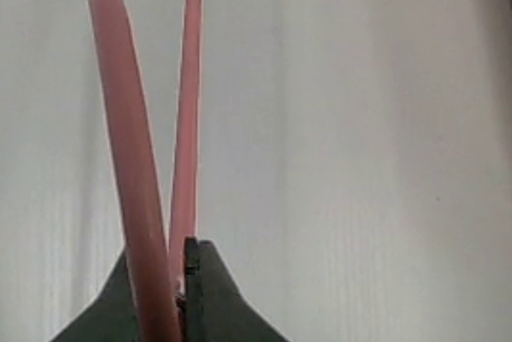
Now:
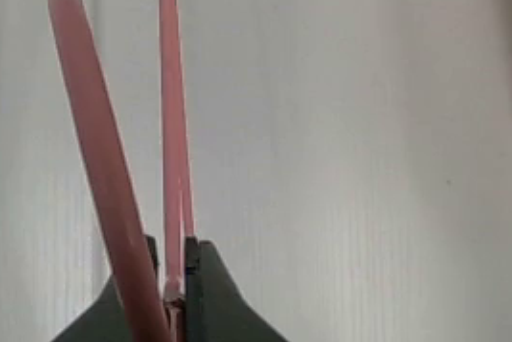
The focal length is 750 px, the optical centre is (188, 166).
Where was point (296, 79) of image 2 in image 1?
[292, 99]
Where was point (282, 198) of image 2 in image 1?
[280, 214]
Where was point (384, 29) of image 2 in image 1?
[376, 52]
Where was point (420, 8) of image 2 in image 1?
[410, 31]
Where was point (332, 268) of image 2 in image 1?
[329, 280]
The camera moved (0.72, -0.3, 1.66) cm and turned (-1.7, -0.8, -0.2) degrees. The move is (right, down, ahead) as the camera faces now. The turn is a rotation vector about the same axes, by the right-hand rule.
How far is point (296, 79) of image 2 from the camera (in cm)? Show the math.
In image 1: (292, 99)
Lens distortion: small
Without the rotation = (292, 99) rotated by (1.7, 0.8, 0.2) degrees = (303, 77)
Shift in x = 303 - 296 = 7 px, too small to triangulate
Depth by eye ≈ 42.5 cm
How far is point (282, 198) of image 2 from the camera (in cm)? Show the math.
In image 1: (280, 214)
Lens distortion: small
Without the rotation = (280, 214) rotated by (1.7, 0.8, 0.2) degrees = (290, 192)
Shift in x = 290 - 282 = 8 px, too small to triangulate
Depth by eye ≈ 42.1 cm
